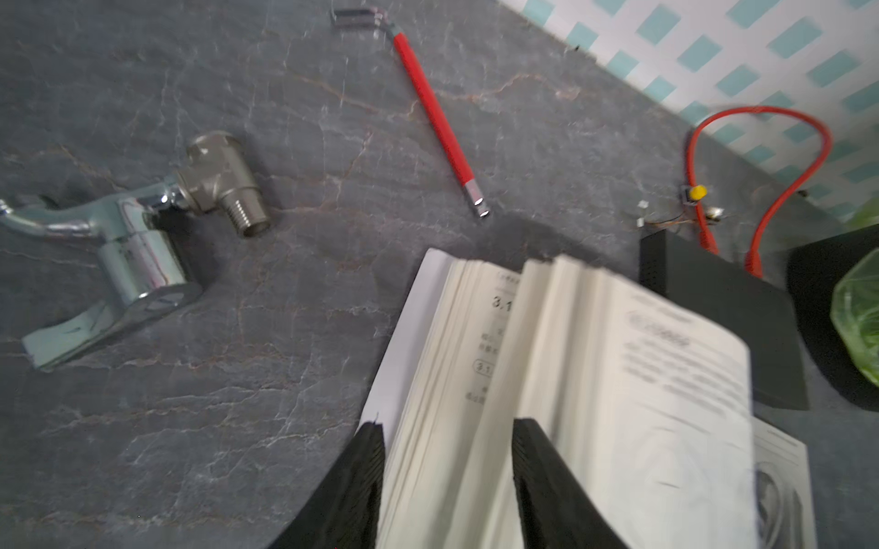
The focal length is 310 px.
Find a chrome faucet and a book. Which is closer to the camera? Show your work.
Chrome faucet: at (154, 287), depth ≈ 13.8 cm
Book: at (560, 346), depth ≈ 16.5 cm
Depths: 13.8 < 16.5
Answer: chrome faucet
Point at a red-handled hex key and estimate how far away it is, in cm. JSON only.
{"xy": [358, 18], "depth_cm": 24.6}
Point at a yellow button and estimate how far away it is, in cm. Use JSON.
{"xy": [697, 193], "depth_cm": 30.9}
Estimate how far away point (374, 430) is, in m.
0.089
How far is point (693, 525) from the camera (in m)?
0.149
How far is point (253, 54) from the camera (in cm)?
21.3
